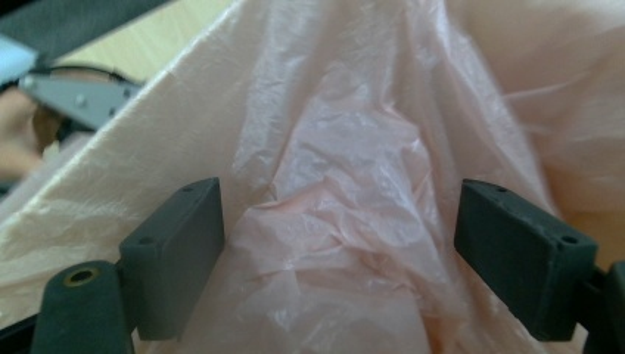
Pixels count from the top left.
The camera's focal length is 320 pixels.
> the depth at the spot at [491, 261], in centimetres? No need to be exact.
Approximately 8 centimetres.
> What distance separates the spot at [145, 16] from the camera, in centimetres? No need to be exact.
Close to 46 centimetres.
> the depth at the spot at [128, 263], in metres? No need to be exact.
The camera is 0.06 metres from the spot at [128, 263].
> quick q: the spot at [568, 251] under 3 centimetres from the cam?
No
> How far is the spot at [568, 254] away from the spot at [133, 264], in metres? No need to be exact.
Best guess: 0.09 metres.
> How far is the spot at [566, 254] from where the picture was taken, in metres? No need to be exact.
Looks like 0.06 metres.
